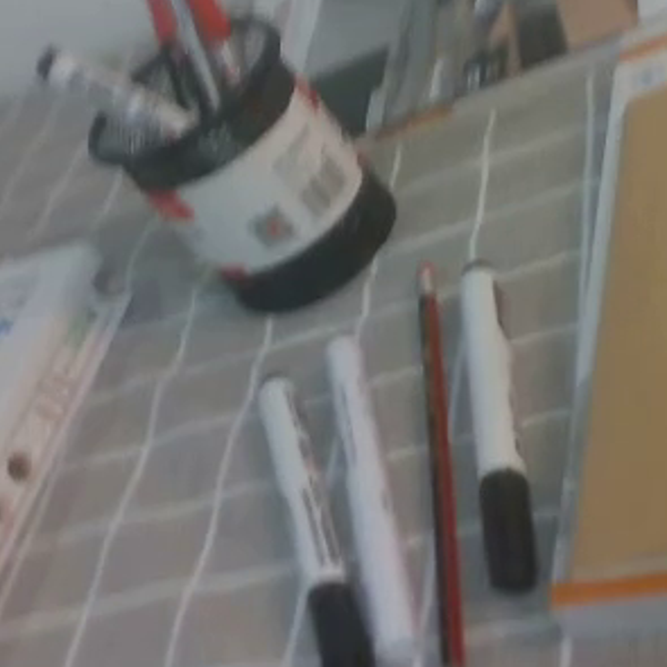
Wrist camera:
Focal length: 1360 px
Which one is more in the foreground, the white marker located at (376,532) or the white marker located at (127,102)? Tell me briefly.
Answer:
The white marker located at (376,532) sits closer.
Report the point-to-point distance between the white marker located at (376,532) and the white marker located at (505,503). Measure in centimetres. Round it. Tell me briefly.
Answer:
That's roughly 5 cm.
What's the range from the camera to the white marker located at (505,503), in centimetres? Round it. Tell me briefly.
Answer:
The depth is 41 cm.
